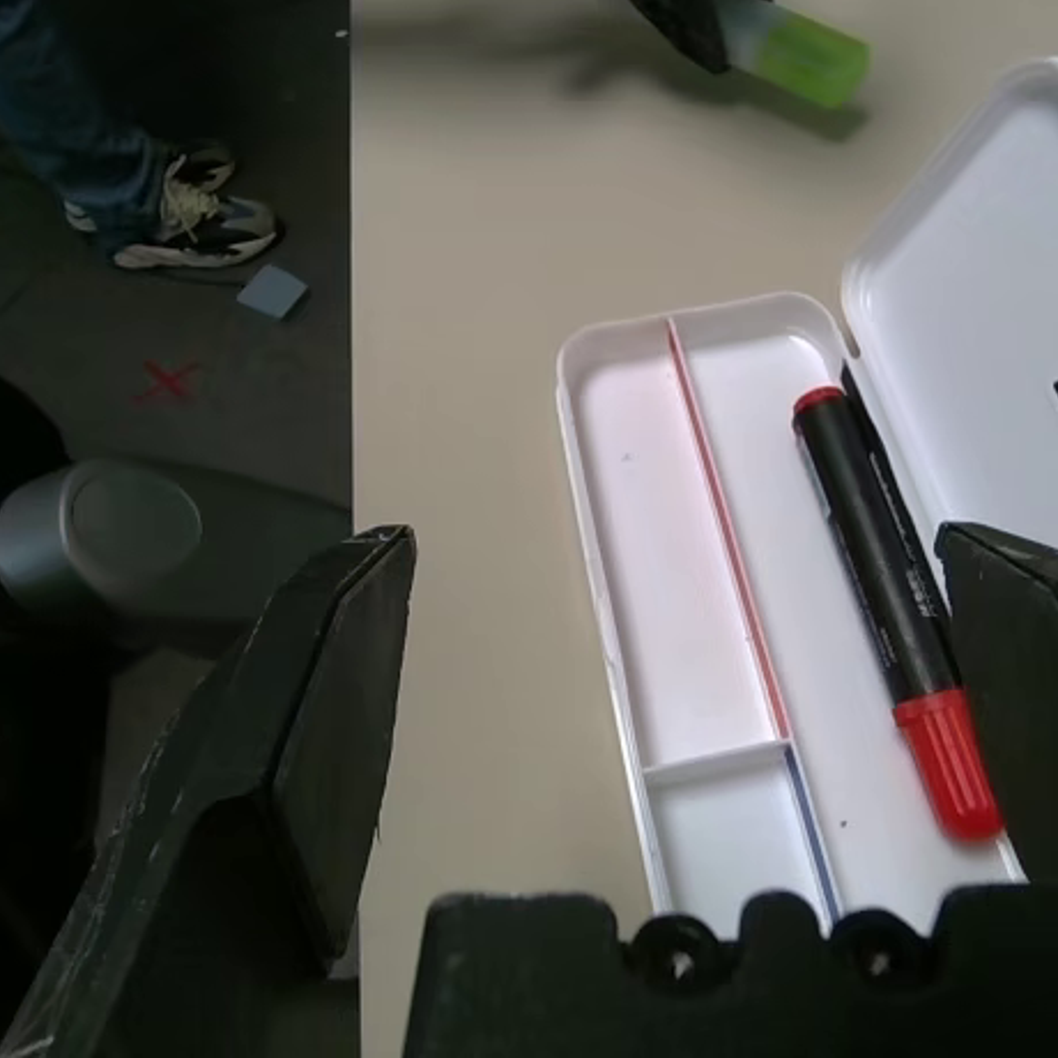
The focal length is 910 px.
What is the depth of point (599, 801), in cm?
22.2
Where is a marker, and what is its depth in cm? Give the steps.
Position in the image: (900, 599)
Edges: (824, 386), (980, 841)
Span in the image = sqrt((980 - 824)^2 + (841 - 386)^2) = 481 px
True span: about 12.2 cm
Depth = focal length * true span / span in the image = 910 * 12.2 / 481 = 23.1 cm
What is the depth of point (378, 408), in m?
0.28
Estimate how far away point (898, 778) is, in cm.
21.4
